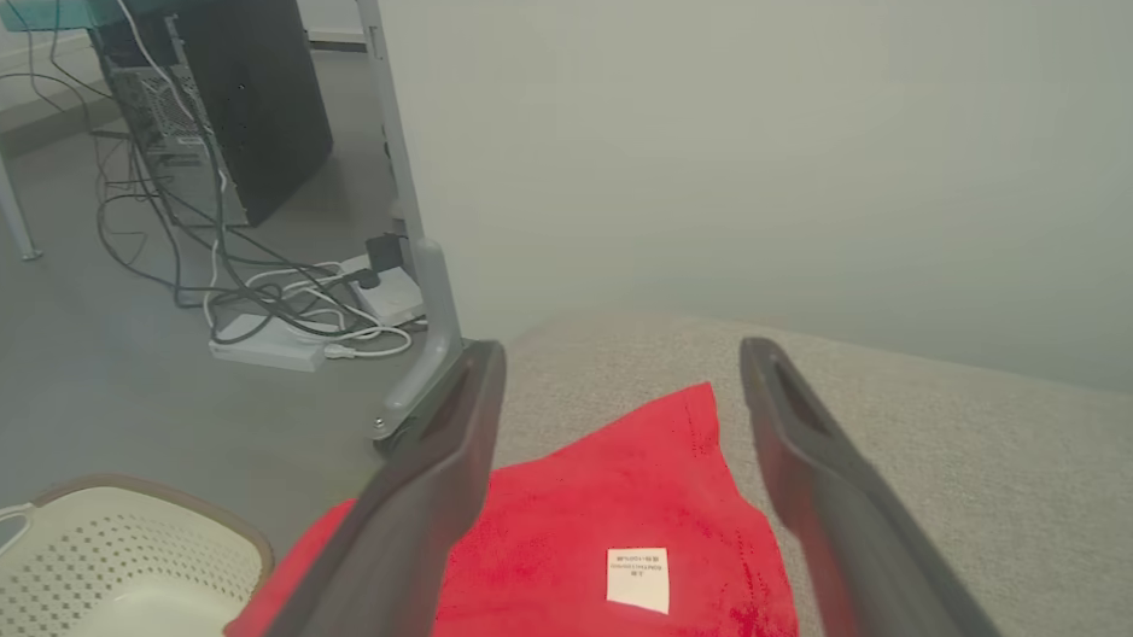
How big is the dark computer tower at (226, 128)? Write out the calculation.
Actual span ≈ 45.7 cm
Edge pixels: (188, 1), (256, 224)
Span in pixels = √((256 − 188)² + (224 − 1)²) = 233 px
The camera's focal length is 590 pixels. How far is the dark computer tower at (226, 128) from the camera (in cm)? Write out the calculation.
Distance = focal length × actual span ÷ span in pixels = 590 × 45.7 ÷ 233 = 115.7 cm
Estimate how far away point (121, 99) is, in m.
1.127
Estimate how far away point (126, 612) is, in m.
0.601
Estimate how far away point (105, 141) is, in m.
1.765
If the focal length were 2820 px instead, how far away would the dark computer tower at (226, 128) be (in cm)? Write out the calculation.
Distance = focal length × actual span ÷ span in pixels = 2820 × 45.7 ÷ 233 = 553.1 cm
